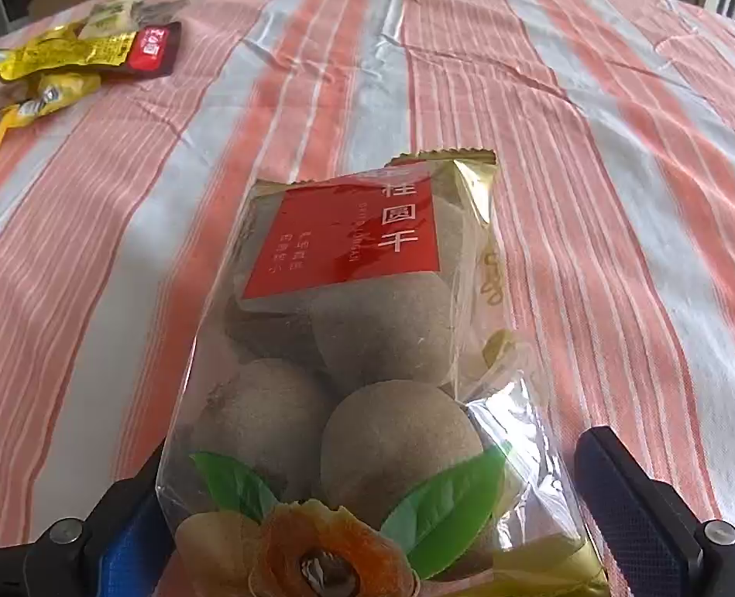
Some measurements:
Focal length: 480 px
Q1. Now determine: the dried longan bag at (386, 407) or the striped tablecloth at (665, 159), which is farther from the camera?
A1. striped tablecloth

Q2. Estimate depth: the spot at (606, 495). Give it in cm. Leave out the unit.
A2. 9

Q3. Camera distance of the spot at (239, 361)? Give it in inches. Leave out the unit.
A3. 3

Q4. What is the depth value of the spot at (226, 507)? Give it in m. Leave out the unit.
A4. 0.07

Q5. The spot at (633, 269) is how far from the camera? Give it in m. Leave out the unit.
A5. 0.15

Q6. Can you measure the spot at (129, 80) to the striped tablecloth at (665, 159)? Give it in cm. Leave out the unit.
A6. 31

